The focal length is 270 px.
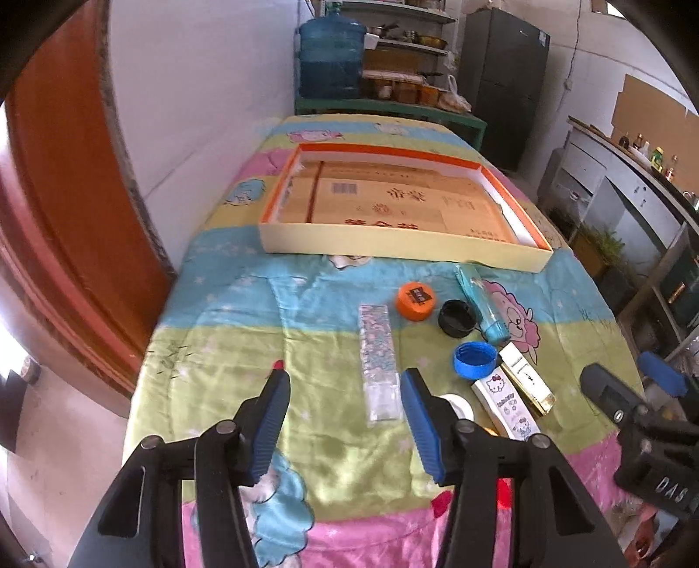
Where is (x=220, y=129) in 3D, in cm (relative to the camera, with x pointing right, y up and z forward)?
(-17.3, 24.1, 28.0)

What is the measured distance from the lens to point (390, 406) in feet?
0.501

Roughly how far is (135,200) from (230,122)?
0.778 feet

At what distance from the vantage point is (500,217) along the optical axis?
304mm

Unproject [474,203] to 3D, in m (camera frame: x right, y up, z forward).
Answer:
(0.173, 0.137, 0.314)

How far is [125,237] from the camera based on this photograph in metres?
0.152

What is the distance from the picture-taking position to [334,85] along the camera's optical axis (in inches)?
31.22

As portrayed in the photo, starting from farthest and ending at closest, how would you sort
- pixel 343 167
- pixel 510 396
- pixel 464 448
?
1. pixel 343 167
2. pixel 510 396
3. pixel 464 448

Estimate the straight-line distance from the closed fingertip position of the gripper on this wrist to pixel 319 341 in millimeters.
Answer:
57

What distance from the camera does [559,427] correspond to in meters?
0.140

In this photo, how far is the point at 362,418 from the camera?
0.151 metres

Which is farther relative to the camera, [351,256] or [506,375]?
[351,256]

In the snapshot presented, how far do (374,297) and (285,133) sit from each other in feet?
1.656

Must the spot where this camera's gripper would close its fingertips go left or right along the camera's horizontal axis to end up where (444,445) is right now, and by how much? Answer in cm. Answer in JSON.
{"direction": "right", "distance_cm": 2.9}

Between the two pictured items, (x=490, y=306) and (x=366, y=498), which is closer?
(x=366, y=498)

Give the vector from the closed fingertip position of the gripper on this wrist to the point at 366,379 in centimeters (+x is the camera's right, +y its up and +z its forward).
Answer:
(1.2, -0.8, 2.1)

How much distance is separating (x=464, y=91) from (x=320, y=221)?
2.170m

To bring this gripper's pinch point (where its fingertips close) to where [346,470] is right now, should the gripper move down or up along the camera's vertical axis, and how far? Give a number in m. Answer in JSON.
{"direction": "down", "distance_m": 0.058}

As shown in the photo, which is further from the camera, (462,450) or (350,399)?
(350,399)

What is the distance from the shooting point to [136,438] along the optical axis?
12.3cm

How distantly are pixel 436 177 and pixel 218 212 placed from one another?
1.031 ft

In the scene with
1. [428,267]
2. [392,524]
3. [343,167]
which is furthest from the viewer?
[343,167]

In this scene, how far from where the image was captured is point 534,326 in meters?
0.199

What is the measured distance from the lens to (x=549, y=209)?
1207 mm

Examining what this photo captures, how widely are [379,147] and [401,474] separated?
1.326 feet

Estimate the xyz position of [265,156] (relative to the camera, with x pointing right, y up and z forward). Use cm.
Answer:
(-14.0, 25.9, 40.1)

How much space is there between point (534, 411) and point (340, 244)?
0.207 metres
